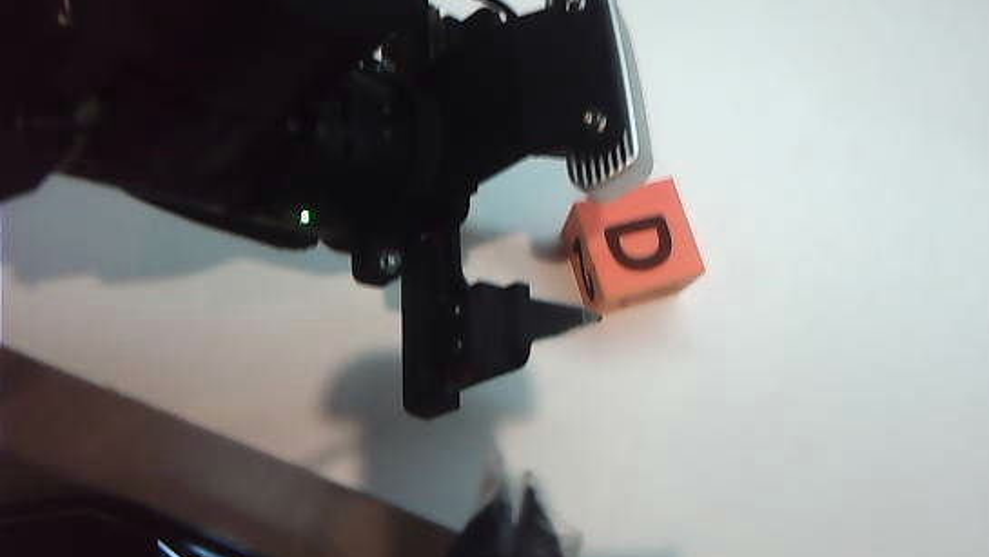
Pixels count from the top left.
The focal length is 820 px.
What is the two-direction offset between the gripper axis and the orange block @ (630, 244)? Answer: 2.2 cm to the right, 14.4 cm down
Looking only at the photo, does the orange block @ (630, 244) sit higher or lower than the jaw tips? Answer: higher
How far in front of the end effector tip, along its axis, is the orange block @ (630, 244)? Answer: around 25.5 cm
